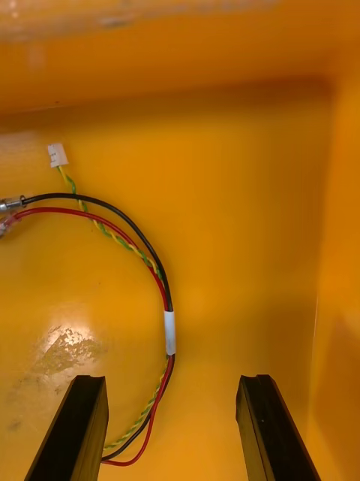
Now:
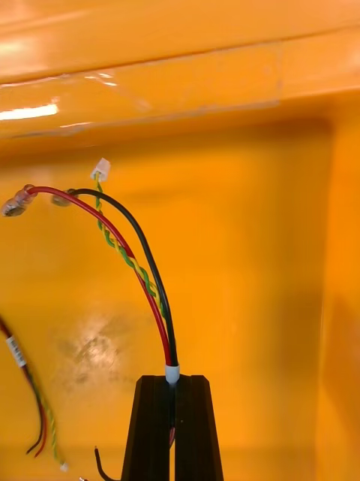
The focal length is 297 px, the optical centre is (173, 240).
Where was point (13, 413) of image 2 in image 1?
out of view
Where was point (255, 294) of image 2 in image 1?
[231, 313]
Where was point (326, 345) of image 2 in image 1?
[319, 372]
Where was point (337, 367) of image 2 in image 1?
[336, 403]
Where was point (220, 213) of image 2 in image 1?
[182, 210]
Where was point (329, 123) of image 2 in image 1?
[329, 83]
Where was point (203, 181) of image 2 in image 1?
[158, 166]
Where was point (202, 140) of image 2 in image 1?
[154, 106]
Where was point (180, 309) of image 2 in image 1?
[135, 335]
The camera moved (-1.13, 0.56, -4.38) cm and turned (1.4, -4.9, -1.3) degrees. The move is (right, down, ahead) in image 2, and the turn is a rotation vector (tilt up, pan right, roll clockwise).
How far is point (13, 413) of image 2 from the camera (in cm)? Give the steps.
Match in image 1: out of view, so can't triangulate
Depth ≈ 22.9 cm
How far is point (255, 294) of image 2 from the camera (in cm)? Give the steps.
Match in image 1: (231, 313)
Lens distortion: small
Corrected for the turn = (231, 313) rotated by (-1.4, 4.9, 1.3) degrees = (257, 324)
Parallax in y = 324 - 294 = 30 px
Pixels from centre = 324 - 240 = 84 px
Depth = (focal length · move down - pixels from centre · move ahead) / parallax = (297 · 0.56 - 84 · (-4.38)) / 30 = (166.32 - (-367.92)) / 30 = 534.24 / 30 = 17.8 cm
